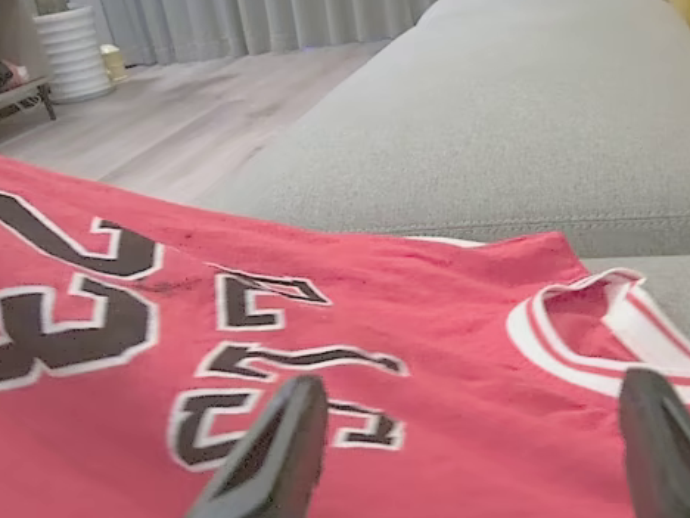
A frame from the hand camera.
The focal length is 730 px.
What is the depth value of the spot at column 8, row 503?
0.212 m or so.
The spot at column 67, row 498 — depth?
Around 0.215 m.
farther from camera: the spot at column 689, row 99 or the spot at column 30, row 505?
The spot at column 689, row 99 is deeper.
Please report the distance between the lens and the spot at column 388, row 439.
That's 0.235 m.
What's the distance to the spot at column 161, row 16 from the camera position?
It's roughly 4.102 m from the lens.
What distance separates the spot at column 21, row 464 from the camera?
Somewhere near 0.222 m.
